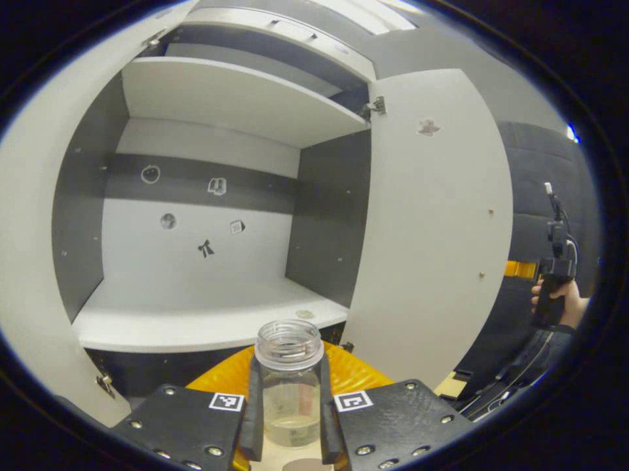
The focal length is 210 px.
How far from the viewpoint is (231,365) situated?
0.310 ft

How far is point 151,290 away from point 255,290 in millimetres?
268

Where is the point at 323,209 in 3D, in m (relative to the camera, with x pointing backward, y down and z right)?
(-0.506, -0.074, 0.023)

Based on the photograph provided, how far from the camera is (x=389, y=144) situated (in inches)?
13.79

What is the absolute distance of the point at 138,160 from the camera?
31.1cm

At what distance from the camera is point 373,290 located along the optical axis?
1.179 feet

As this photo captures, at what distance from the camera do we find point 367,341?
0.345 meters

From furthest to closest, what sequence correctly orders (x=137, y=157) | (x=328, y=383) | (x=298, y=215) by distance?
(x=298, y=215) → (x=137, y=157) → (x=328, y=383)

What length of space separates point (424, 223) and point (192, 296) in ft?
1.767

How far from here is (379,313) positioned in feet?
1.117

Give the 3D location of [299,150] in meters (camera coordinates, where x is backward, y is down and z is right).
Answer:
(-0.583, -0.297, -0.040)

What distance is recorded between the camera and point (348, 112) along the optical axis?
1.173 feet

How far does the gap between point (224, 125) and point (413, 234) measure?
0.508 metres

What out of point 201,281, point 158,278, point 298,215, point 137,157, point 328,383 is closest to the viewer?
point 328,383

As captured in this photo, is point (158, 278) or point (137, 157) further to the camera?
point (158, 278)

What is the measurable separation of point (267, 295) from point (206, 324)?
0.628 ft

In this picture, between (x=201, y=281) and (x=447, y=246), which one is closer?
(x=447, y=246)

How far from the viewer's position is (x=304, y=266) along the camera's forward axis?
549 millimetres

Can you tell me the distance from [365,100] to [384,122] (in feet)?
0.363

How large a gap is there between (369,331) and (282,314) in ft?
0.560

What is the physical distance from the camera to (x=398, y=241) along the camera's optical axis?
1.095 ft

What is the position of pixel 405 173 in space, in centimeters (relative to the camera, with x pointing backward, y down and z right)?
(-32.8, -12.4, 16.4)
